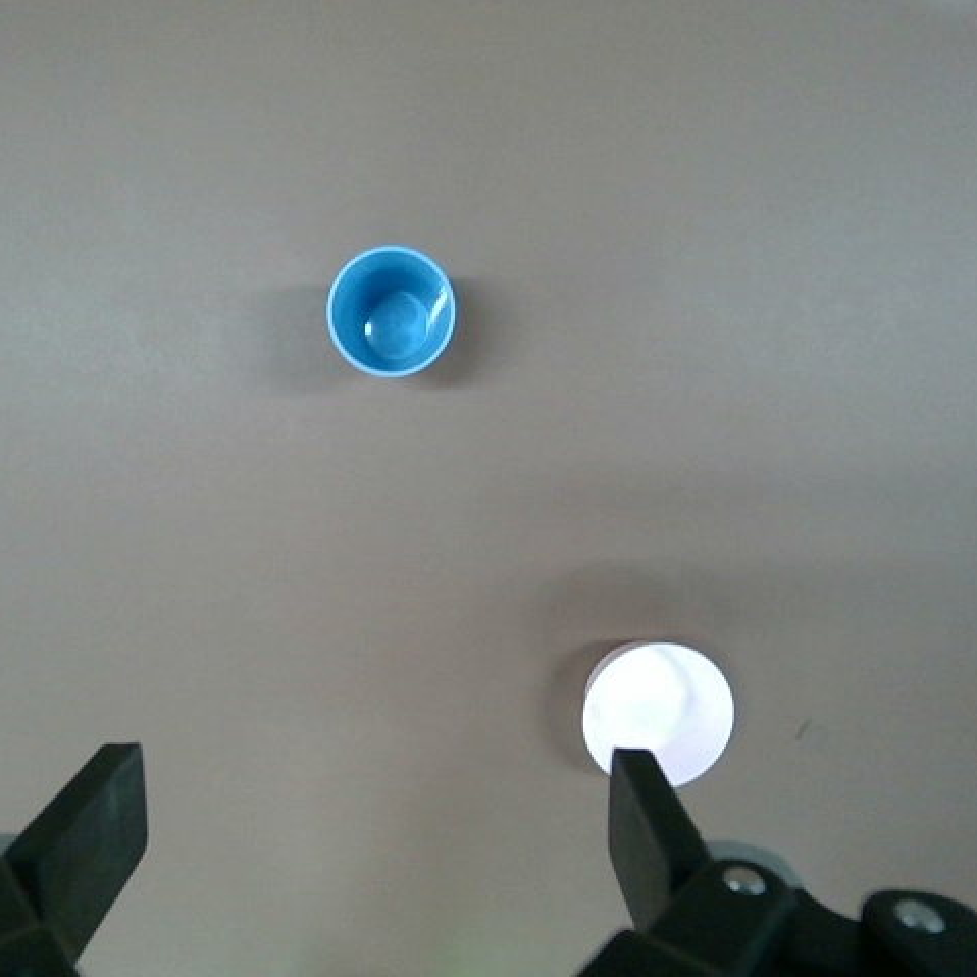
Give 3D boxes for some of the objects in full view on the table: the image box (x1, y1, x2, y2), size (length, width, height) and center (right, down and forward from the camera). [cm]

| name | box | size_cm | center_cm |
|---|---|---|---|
| blue cup | [326, 245, 457, 377] | [8.7, 8.4, 6.4] | [-6.9, -12.7, 57.5] |

